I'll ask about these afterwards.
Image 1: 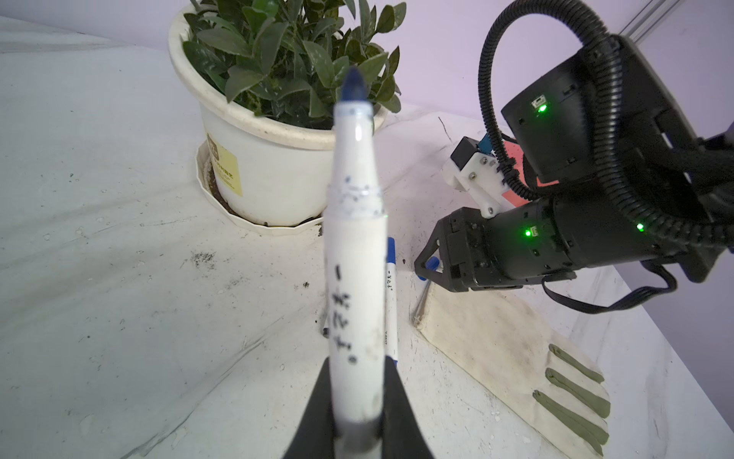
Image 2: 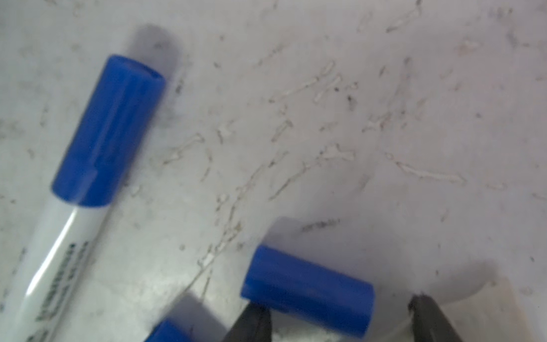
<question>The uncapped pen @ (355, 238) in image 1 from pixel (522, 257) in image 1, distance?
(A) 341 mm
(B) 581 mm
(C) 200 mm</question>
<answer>(C)</answer>
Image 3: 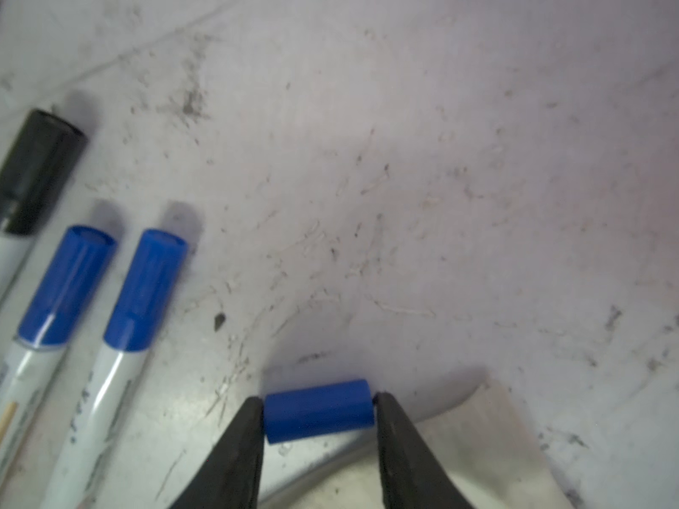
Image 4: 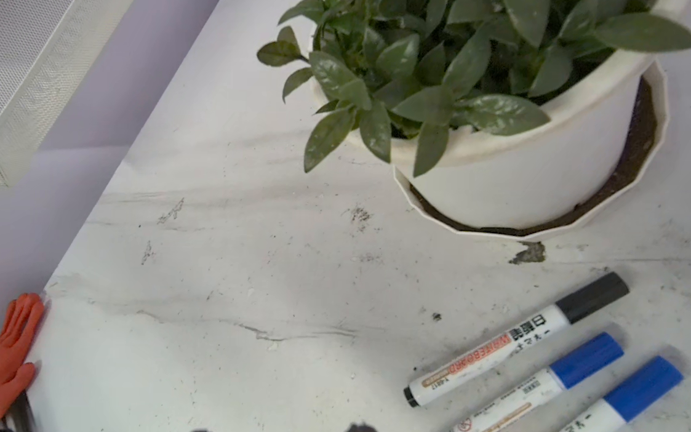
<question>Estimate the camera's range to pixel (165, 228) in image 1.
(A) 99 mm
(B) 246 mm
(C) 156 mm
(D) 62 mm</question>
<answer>(B)</answer>
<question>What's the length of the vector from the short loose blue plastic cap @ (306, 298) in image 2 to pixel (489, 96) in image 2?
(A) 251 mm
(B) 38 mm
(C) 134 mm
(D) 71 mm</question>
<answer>(D)</answer>
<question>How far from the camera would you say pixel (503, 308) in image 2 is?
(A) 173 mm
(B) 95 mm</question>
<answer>(B)</answer>
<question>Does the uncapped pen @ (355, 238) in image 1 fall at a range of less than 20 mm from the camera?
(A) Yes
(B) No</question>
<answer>(B)</answer>
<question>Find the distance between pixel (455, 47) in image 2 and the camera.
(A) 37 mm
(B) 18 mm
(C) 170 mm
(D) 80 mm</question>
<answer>(D)</answer>
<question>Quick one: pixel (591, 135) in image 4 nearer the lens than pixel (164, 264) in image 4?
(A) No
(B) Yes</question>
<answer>(B)</answer>
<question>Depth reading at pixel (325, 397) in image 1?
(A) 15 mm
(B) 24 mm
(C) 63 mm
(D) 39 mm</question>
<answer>(C)</answer>
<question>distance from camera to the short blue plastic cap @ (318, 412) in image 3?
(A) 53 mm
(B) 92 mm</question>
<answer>(B)</answer>
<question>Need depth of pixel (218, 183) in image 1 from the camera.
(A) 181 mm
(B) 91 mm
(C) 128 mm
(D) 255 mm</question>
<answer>(D)</answer>
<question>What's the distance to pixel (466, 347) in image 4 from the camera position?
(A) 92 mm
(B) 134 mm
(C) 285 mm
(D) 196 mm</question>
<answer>(C)</answer>
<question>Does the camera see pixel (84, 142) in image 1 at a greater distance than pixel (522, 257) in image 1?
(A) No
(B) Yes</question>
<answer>(B)</answer>
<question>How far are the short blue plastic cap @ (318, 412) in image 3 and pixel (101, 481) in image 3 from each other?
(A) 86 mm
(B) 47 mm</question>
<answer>(A)</answer>
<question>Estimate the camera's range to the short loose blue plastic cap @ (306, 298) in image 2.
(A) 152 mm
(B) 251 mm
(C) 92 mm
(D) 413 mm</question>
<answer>(C)</answer>
